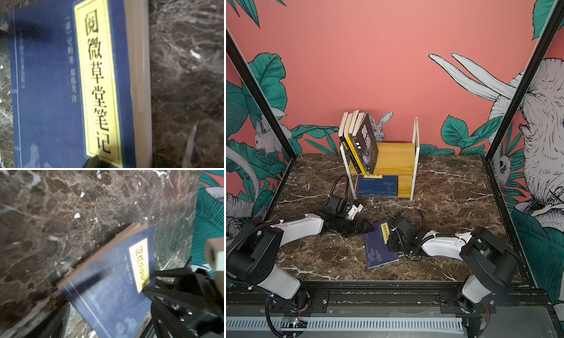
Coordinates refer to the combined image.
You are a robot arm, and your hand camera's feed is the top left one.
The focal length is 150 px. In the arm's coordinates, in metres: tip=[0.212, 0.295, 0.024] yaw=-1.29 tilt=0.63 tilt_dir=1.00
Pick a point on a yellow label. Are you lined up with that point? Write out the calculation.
Yellow label: at (97, 78)
Going straight down, the gripper lands at: (122, 166)
Offset right in the image ≈ -0.013 m
Offset up in the image ≈ 0.049 m
Image right, in the arm's axes = (cos(yaw), sin(yaw)) = (cos(-1.29), sin(-1.29)) = (0.277, -0.961)
Image up, in the arm's axes = (-sin(yaw), cos(yaw)) = (0.961, 0.277)
Move = offset right × image right + offset up × image up = -0.013 × (0.277, -0.961) + 0.049 × (0.961, 0.277) = (0.043, 0.026) m
New position = tip + move = (0.212, 0.295) + (0.043, 0.026) = (0.255, 0.321) m
Length of the move = √(0.043² + 0.026²) = 0.050 m
Lined up (within 0.02 m)? 0.050 ≥ 0.02, so no
